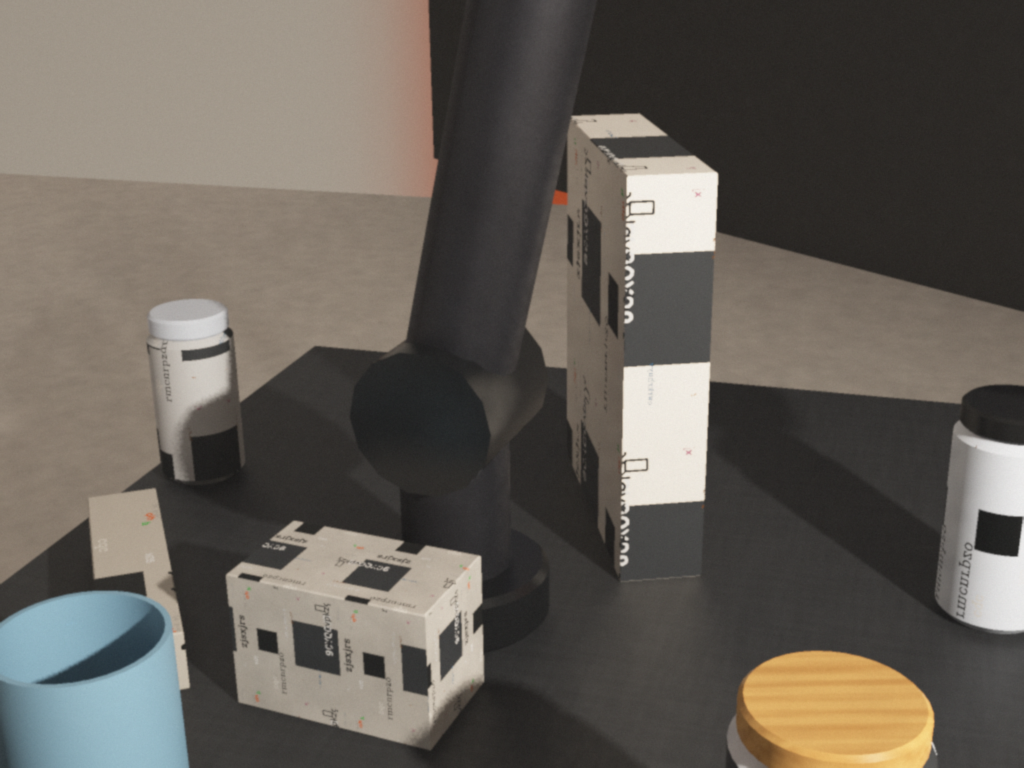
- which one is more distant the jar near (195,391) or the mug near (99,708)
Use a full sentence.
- Out of the jar near (195,391) and the mug near (99,708), the one further from the camera is the jar.
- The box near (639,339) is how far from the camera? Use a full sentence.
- The distance from the camera to the box near (639,339) is 79.0 cm.
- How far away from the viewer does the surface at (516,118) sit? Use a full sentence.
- Measured from the camera, the surface at (516,118) is 66.6 cm away.
